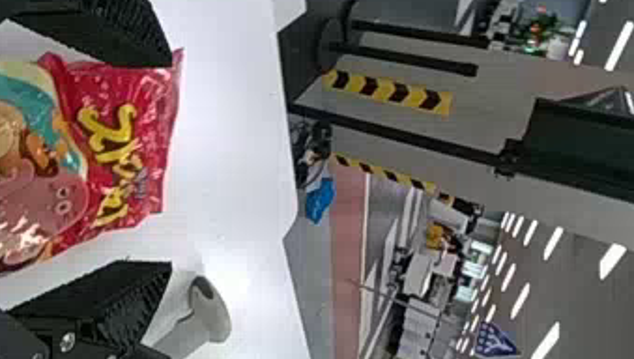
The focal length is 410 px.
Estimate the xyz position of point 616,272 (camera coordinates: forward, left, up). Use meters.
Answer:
(4.512, -3.313, -1.025)

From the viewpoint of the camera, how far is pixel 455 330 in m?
11.845

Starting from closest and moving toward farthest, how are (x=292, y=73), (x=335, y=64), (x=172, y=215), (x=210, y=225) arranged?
(x=172, y=215)
(x=210, y=225)
(x=292, y=73)
(x=335, y=64)

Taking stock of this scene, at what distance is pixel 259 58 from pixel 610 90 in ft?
4.937

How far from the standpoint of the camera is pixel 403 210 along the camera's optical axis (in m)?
6.882

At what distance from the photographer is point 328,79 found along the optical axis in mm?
2545

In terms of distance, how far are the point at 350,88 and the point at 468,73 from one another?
70.5 cm

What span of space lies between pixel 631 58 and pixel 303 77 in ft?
21.093

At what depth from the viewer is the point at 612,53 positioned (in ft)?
24.211

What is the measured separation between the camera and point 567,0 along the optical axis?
11.766 m

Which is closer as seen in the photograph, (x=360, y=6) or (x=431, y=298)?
(x=360, y=6)

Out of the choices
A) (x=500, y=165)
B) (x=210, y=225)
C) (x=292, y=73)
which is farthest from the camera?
(x=292, y=73)

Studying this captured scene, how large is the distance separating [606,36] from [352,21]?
8326mm

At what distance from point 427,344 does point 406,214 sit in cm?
547.3

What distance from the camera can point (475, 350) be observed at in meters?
4.671

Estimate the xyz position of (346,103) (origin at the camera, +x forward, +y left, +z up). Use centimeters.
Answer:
(260.1, -19.2, 49.0)

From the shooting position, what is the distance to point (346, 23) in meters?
2.573

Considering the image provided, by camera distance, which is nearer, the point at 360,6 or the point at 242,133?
the point at 242,133

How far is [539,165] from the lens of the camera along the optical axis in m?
1.417

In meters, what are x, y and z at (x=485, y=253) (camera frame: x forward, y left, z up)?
(11.823, -4.870, -2.133)

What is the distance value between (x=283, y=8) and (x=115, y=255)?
173.7 cm

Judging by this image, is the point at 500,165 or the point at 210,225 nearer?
the point at 210,225

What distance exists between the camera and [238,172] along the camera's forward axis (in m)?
0.604
